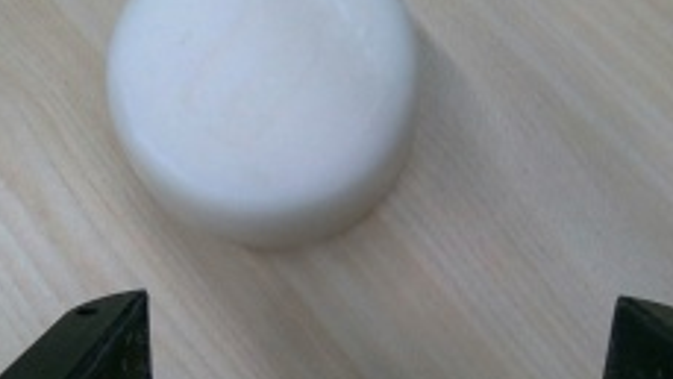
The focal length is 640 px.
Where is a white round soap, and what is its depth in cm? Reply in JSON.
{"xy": [265, 54], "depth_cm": 12.5}
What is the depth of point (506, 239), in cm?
15.4
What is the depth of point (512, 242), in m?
0.154
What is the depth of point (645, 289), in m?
0.152
